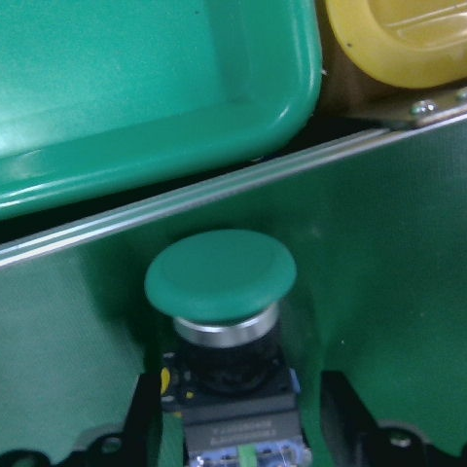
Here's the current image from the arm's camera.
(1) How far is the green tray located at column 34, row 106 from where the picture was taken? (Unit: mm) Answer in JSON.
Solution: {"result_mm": 184}
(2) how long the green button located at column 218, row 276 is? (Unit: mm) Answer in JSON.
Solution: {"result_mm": 41}
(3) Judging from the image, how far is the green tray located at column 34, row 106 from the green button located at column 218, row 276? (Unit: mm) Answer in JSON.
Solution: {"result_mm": 116}
